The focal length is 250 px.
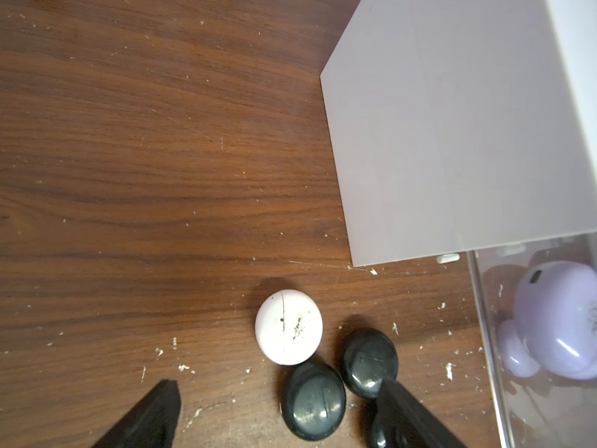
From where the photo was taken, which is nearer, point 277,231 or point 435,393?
point 277,231

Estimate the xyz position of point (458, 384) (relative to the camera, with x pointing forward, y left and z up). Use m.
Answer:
(0.239, -0.147, -0.140)

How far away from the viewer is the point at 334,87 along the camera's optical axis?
0.732 feet

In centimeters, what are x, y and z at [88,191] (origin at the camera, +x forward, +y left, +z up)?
(15.7, 14.2, 2.0)

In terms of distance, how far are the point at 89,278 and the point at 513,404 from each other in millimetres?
390

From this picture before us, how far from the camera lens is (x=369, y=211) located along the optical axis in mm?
194

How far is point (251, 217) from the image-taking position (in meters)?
0.20

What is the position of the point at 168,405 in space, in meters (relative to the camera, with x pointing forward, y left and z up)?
(0.076, 0.043, -0.056)

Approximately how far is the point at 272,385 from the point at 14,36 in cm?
28.7

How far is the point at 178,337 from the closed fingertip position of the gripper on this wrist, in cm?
10.3

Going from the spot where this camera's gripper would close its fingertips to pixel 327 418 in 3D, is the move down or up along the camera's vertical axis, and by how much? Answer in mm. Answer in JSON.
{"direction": "down", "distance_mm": 67}

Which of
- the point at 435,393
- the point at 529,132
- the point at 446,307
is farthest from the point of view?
the point at 446,307

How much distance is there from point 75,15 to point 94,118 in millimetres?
74

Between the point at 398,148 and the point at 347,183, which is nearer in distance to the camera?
the point at 398,148

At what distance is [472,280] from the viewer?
0.27 meters

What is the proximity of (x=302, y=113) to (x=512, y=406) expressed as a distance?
13.21 inches

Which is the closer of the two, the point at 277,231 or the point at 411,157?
the point at 411,157

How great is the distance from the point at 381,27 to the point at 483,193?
4.60 inches

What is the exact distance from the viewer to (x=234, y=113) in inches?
8.10

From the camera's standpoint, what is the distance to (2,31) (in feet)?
0.51

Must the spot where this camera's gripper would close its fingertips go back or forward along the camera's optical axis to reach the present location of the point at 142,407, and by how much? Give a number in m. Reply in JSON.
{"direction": "back", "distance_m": 0.022}

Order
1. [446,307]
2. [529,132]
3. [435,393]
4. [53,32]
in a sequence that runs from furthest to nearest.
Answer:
[446,307] > [435,393] > [53,32] > [529,132]

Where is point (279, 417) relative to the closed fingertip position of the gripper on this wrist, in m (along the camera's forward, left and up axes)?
(0.084, 0.006, -0.077)

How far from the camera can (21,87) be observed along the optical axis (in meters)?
0.15

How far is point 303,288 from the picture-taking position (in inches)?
7.88

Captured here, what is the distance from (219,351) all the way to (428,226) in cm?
15.4

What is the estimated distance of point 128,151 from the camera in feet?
0.56
